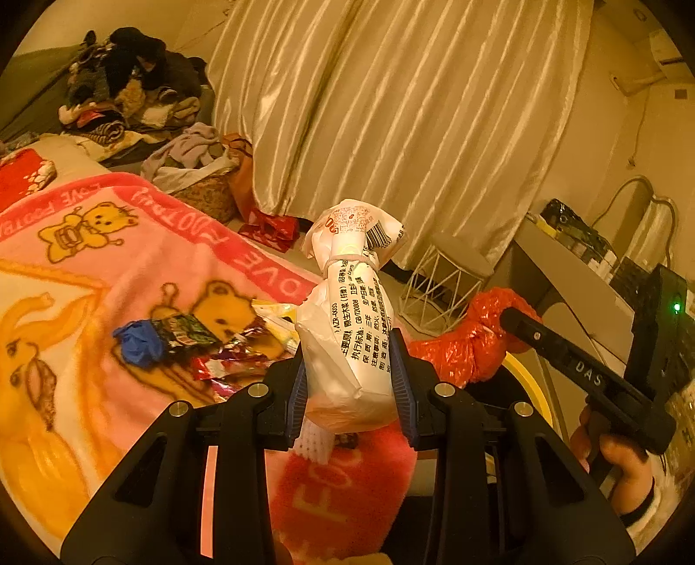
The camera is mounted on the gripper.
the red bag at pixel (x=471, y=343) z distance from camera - 0.20 meters
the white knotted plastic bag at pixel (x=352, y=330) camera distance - 0.11 meters
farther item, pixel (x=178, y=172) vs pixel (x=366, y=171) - pixel (x=366, y=171)
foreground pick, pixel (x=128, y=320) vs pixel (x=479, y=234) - pixel (x=128, y=320)
